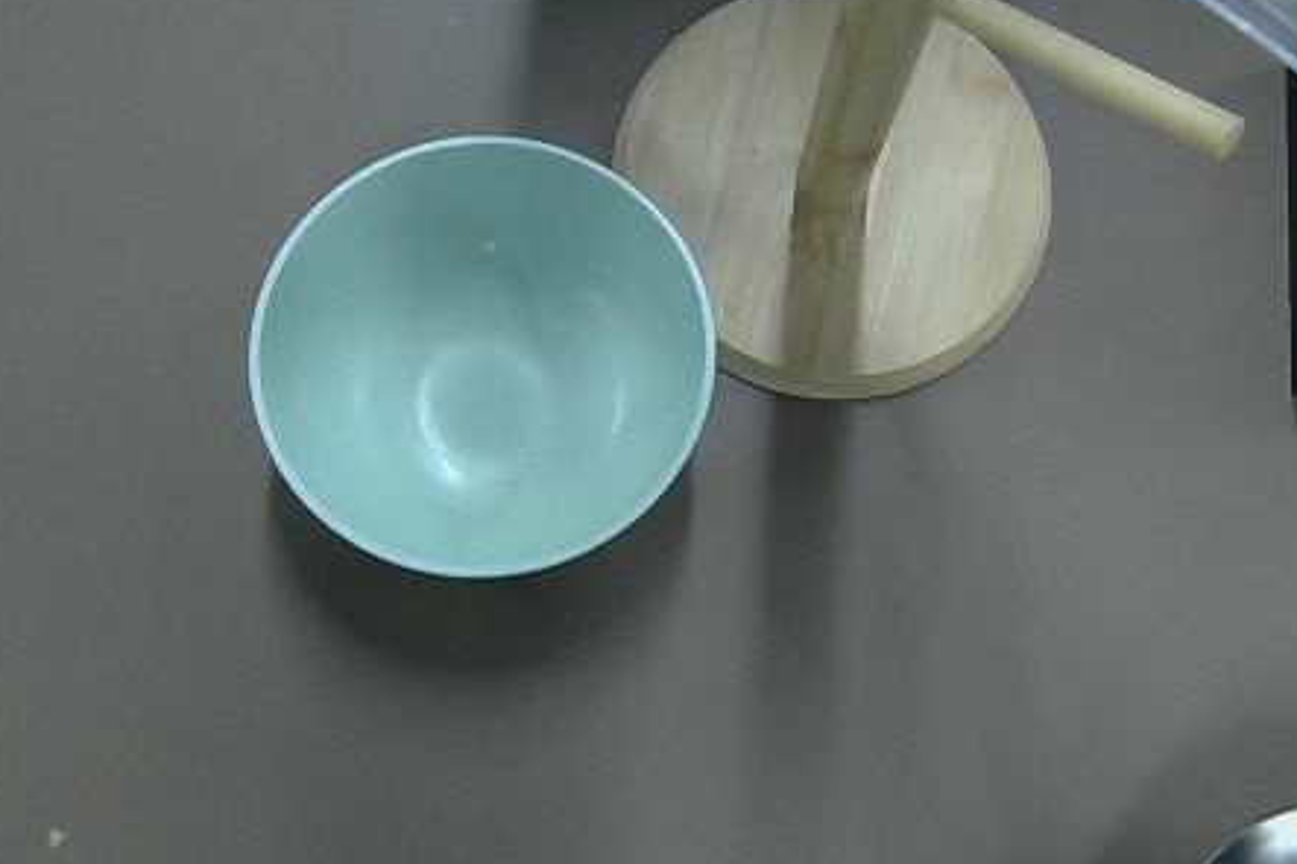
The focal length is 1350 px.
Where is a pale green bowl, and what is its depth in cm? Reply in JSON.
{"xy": [484, 361], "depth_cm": 44.1}
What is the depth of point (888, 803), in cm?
42.1
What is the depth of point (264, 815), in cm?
41.4
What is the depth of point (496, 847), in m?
0.414
